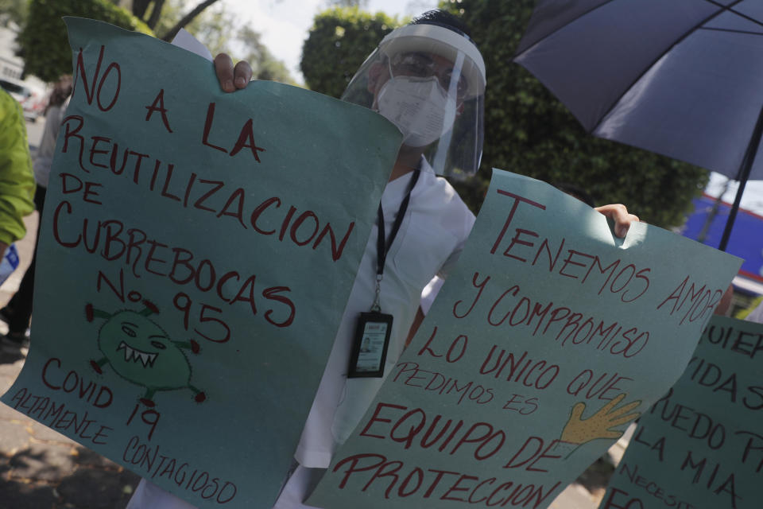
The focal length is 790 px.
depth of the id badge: 132 cm.
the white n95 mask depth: 143 cm.
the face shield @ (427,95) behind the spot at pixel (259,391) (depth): 20 cm.
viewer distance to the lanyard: 135 cm.
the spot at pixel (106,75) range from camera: 123 cm.
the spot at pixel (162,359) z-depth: 125 cm.
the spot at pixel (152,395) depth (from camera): 127 cm.
